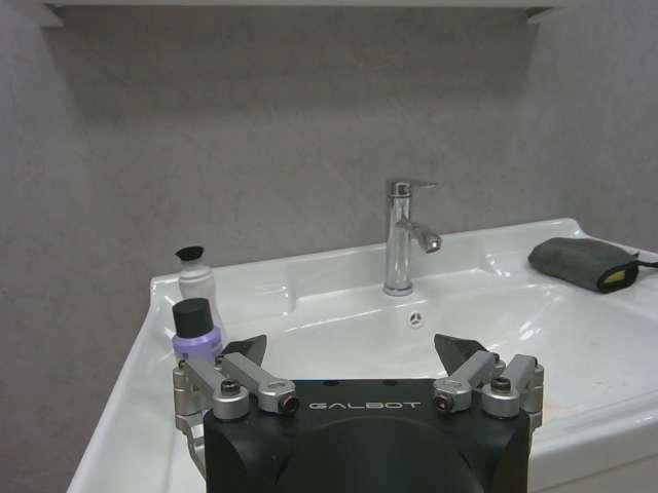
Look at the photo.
Operator: Which is the more faraway one, point (211, 239) or the dark cap located at (189, 253)?
Robot: Point (211, 239)
Operator: How much is the distance from the black cap located at (193, 328) to the dark cap located at (189, 253)? Roughly is fine.
Robot: About 5 inches
Operator: the camera and the black cap located at (193, 328) more than 30 inches apart?
Robot: No
Operator: What's the range from the camera to point (182, 79)? Roughly is fine.
Robot: About 23 inches
Operator: Need depth of point (556, 146) from the camera. Roughly is fine.
Robot: About 30 inches
Operator: Next: point (471, 210) or point (80, 317), which is closer to the camera?
Robot: Point (80, 317)
Operator: Checking: how far is point (184, 46) from my camera right now? Roughly is fine.
Robot: About 22 inches
Operator: what depth is point (520, 339) at
Roughly is fine.
Robot: About 25 inches
